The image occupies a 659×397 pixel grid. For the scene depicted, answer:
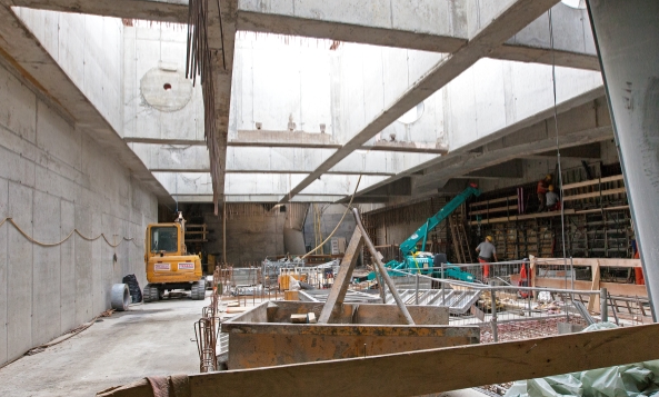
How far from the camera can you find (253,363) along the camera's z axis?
5.21 meters

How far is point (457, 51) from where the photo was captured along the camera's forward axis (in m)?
7.33

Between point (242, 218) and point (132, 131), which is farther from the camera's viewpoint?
point (242, 218)

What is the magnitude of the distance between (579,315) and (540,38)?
15.5 ft

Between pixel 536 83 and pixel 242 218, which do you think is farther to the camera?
pixel 242 218

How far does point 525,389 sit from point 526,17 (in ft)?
16.0

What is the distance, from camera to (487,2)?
6.47 meters

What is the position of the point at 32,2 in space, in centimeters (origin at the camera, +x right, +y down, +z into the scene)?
(-368, -244, 627)

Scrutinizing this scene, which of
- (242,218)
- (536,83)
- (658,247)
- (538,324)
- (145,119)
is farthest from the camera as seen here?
(242,218)

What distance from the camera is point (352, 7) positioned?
21.4 ft

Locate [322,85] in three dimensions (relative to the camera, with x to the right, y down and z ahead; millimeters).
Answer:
(-165, -3169, 13651)

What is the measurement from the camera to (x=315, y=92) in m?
13.6

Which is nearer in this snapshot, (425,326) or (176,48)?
(425,326)

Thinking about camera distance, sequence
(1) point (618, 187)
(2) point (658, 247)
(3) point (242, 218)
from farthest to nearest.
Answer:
1. (3) point (242, 218)
2. (1) point (618, 187)
3. (2) point (658, 247)

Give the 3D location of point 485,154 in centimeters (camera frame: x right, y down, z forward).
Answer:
(533, -152, 1642)

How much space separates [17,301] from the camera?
874 centimetres

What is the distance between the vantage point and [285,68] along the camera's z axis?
13262 mm

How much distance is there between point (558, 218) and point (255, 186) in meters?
13.9

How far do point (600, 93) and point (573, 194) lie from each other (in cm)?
960

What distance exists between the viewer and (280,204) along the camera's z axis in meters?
35.2

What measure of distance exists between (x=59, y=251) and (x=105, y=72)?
13.3ft

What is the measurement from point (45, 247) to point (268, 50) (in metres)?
7.12

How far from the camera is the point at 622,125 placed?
5.27 meters
